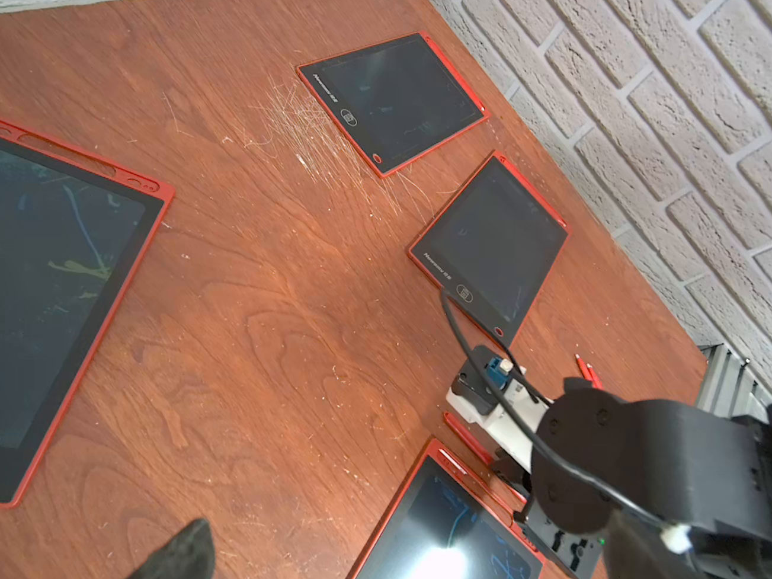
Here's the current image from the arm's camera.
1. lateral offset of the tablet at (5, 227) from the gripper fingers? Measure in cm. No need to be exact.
Probably 27 centimetres to the left.
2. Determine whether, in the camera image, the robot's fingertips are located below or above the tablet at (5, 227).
In the camera image, the robot's fingertips are below the tablet at (5, 227).
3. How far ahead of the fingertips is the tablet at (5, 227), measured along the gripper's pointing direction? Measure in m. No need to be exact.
The tablet at (5, 227): 0.19 metres.
